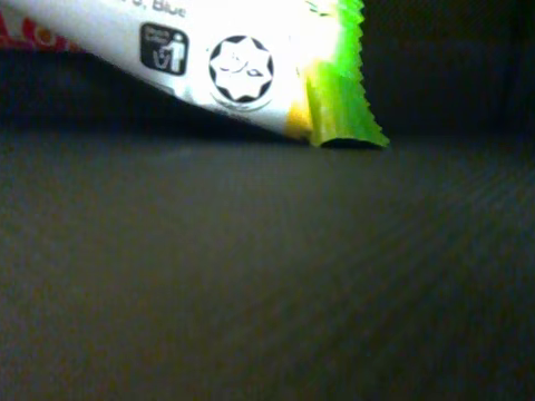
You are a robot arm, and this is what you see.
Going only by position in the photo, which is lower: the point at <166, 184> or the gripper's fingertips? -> the gripper's fingertips
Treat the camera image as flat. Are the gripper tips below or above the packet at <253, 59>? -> below
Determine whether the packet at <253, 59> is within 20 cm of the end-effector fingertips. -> yes
